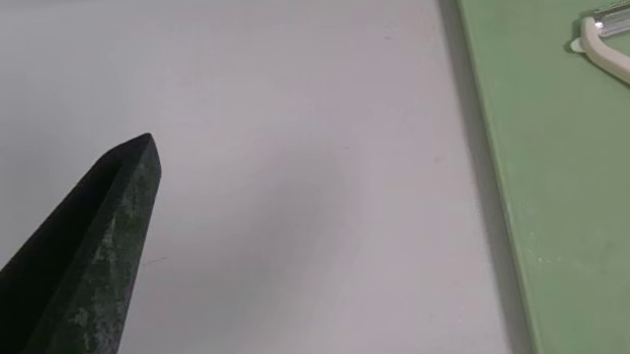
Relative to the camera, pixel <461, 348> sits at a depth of 259 millimetres.
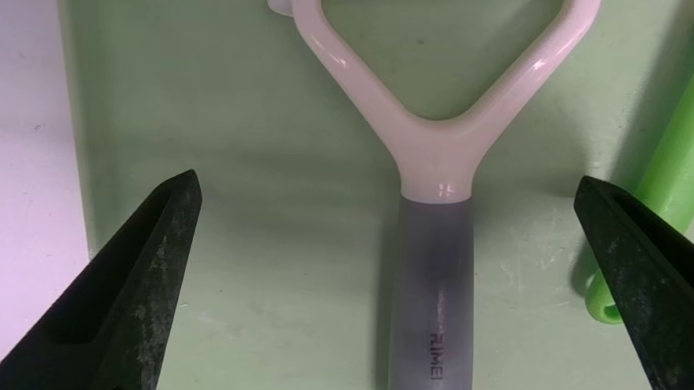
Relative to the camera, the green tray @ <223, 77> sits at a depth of 127 millimetres.
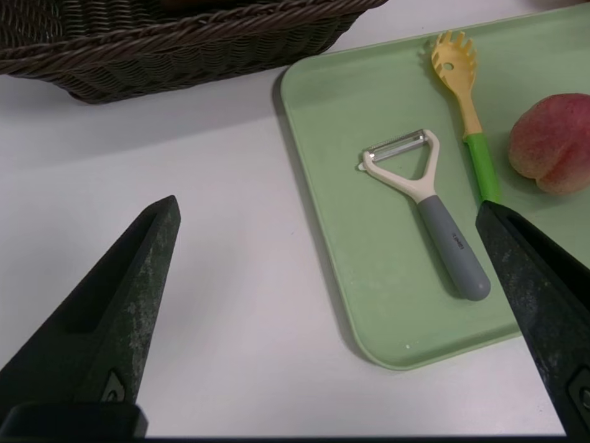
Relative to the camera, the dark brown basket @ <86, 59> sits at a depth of 246 millimetres.
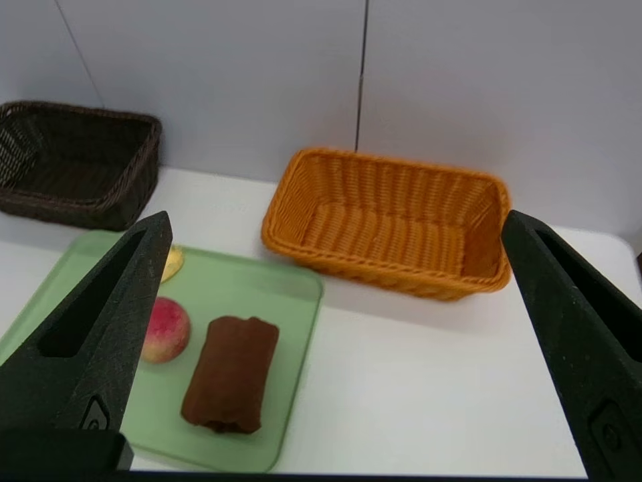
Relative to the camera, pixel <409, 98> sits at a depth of 539 millimetres.
